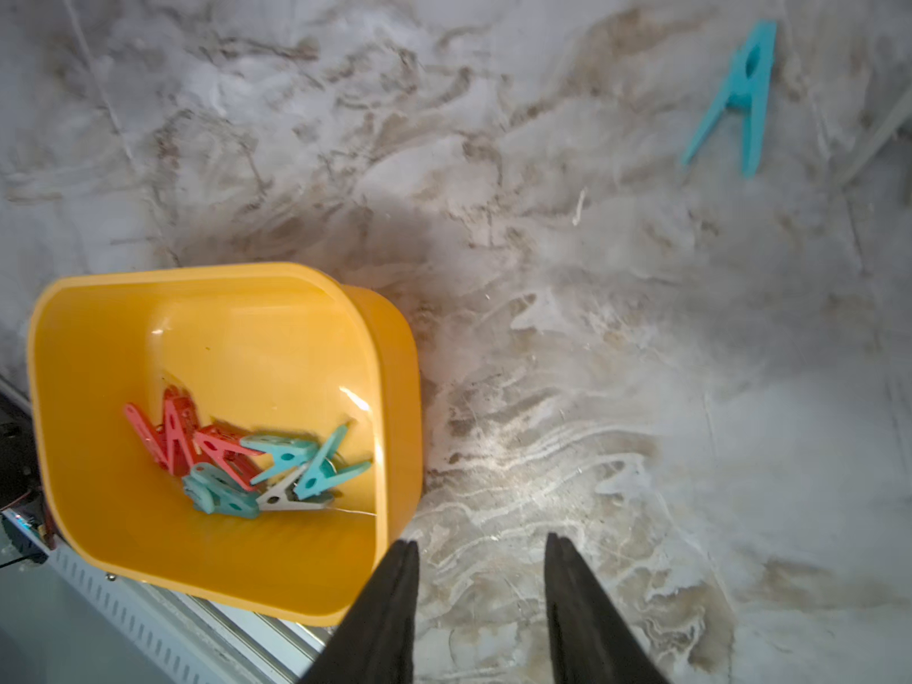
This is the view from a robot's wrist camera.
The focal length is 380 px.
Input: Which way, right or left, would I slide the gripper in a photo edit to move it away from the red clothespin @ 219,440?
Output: right
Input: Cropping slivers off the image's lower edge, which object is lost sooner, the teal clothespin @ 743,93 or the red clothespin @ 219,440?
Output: the red clothespin
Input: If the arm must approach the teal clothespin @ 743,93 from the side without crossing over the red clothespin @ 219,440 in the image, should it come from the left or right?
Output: right
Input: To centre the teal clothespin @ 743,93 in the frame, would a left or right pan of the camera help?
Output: right
